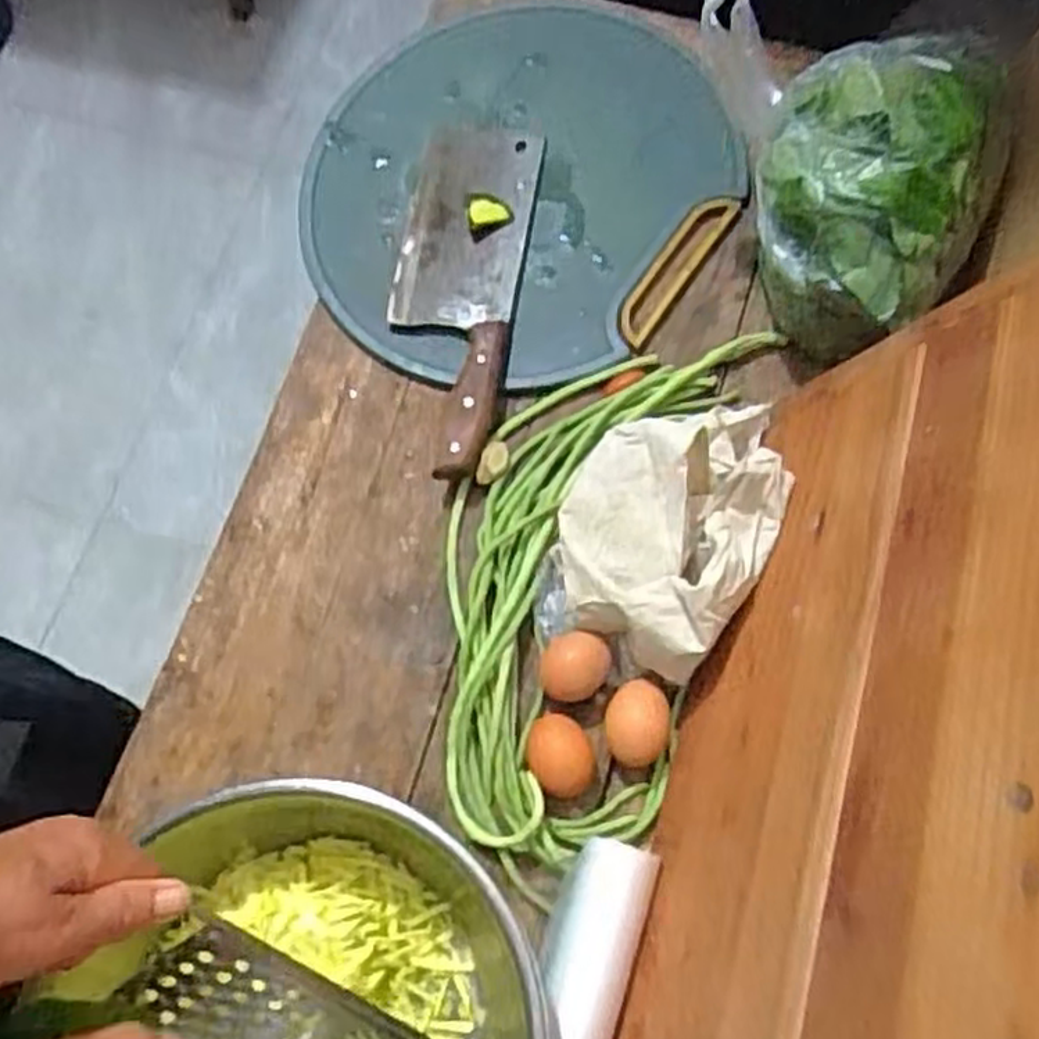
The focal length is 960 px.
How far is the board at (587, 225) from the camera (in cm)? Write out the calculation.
Edges: (298, 198), (747, 195)
True size ≈ 34.9 cm
Size in pixels = √((747 − 298)² + (198 − 195)²) = 449 px
Depth = focal length × true size / size in pixels = 960 × 34.9 / 449 = 74.6 cm
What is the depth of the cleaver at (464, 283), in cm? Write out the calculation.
Edges: (497, 127), (436, 478)
True size ≈ 26.2 cm
Size in pixels = √((497 − 436)² + (478 − 127)²) = 356 px
Depth = focal length × true size / size in pixels = 960 × 26.2 / 356 = 70.7 cm
